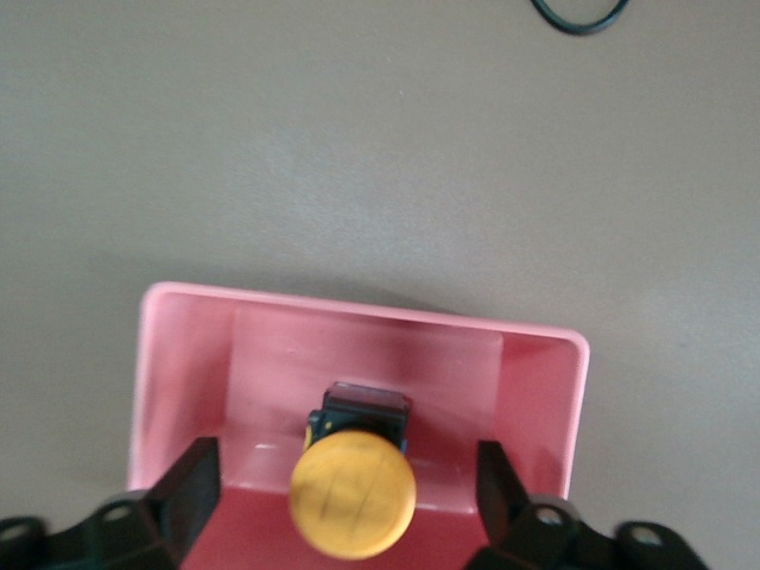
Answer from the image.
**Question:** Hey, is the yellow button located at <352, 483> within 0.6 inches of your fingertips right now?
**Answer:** No

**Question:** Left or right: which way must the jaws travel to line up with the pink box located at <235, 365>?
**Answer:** left

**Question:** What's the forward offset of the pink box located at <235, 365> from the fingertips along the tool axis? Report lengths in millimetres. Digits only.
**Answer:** 53

